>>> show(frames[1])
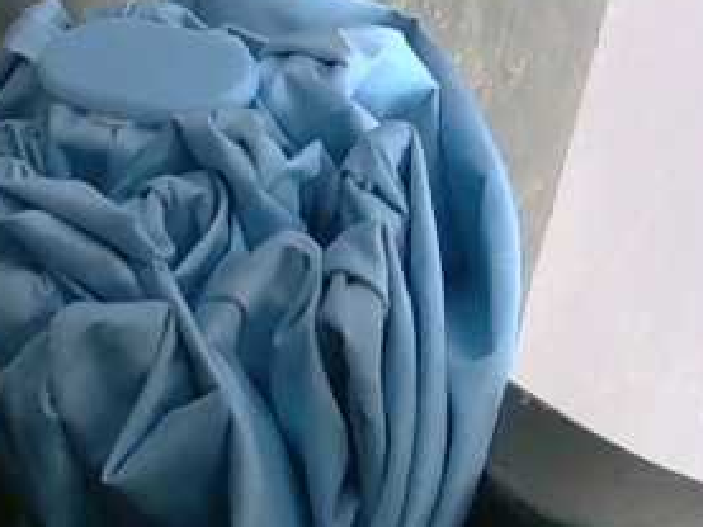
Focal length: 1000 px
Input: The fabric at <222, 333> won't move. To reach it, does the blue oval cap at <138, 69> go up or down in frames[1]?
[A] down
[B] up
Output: [A]
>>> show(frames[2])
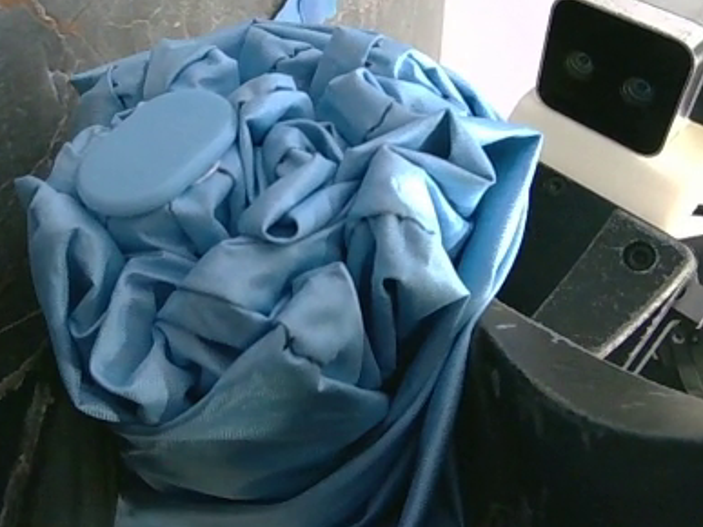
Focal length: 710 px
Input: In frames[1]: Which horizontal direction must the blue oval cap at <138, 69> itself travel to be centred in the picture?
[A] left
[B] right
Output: [B]
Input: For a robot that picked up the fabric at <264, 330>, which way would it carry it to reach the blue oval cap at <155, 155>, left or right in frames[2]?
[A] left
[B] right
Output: [A]
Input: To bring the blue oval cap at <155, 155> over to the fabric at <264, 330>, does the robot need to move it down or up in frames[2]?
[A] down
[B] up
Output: [A]
